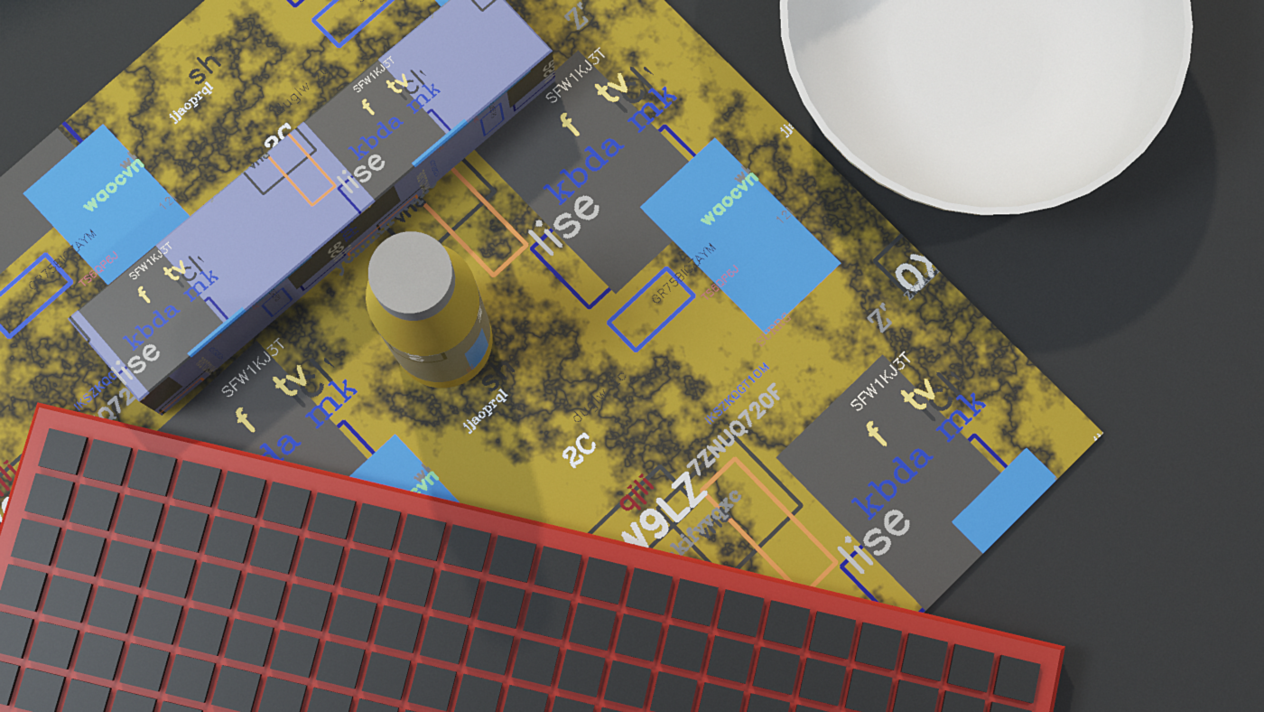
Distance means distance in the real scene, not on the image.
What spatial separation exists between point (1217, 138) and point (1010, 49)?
0.323 feet

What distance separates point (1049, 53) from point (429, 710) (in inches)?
15.25

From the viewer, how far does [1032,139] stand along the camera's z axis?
0.766m

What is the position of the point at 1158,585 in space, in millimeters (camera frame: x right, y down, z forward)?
(220, 96, 737)

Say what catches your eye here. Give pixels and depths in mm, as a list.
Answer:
- bottle (428, 310): 631 mm

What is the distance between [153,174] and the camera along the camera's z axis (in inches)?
30.05

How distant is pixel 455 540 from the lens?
2.355ft

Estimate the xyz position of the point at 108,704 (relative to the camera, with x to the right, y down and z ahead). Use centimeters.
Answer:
(-21.0, 13.9, 70.7)

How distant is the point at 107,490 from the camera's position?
0.720 meters

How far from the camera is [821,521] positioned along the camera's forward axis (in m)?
0.738

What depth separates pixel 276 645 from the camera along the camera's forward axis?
709 mm

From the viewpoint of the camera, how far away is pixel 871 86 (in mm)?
771

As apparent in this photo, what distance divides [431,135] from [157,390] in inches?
5.98

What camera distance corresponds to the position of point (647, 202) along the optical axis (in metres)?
0.763
